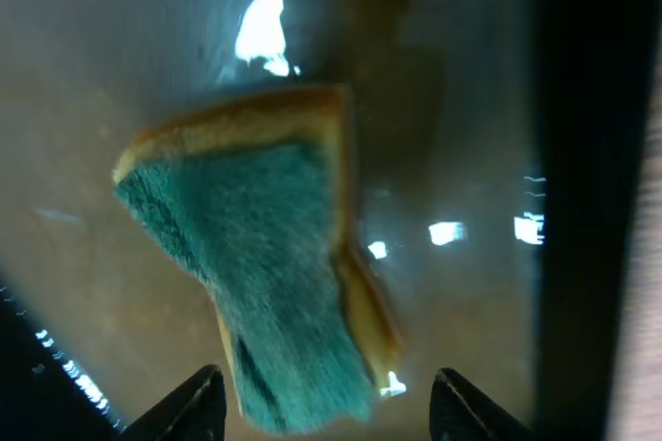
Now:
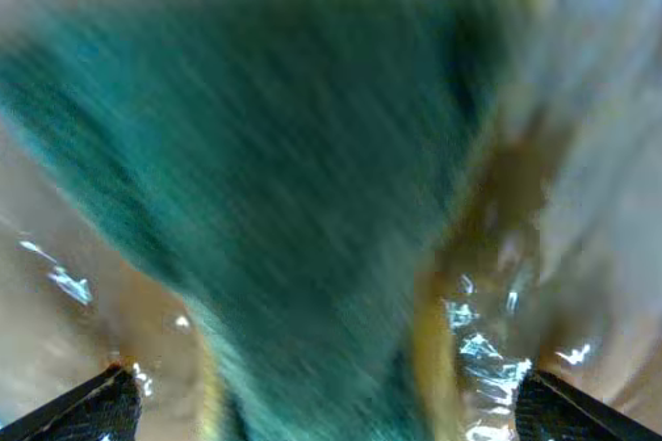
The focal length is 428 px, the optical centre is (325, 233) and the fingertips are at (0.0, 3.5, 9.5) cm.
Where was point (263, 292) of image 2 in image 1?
[239, 269]
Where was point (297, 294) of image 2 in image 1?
[254, 269]
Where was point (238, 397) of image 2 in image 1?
[242, 337]
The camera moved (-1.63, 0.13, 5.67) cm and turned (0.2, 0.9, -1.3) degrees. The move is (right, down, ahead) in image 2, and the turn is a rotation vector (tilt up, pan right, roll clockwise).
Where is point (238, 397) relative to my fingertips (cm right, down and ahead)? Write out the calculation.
Match in image 1: (242, 337)
Lens distortion: small
With the camera's turn undone = (242, 337) rotated by (-0.2, -0.9, 1.3) degrees = (233, 337)
Shift in y = 337 - 397 = -60 px
Pixels from centre = 337 - 233 = 104 px
Depth = (focal length * move down - pixels from centre * move ahead) / shift = (428 * 0.13 - 104 * 5.67) / (-60) = (55.64 - 589.68) / (-60) = -534.04 / (-60) = 8.9 cm
Right of the camera = (x - centre x) * depth / focal length = (238 - 325) * 8.9 / 428 = -1.8 cm
Down from the camera = (y - centre y) * depth / focal length = (397 - 233) * 8.9 / 428 = 3.4 cm
From the fingertips = (right, down, depth) - fingertips = (-1.8, 3.4, 8.9) - (0.0, 3.5, 9.5) = (-1.8, -0.1, -0.6) cm
If I closed now, would that point be between the fingertips? yes
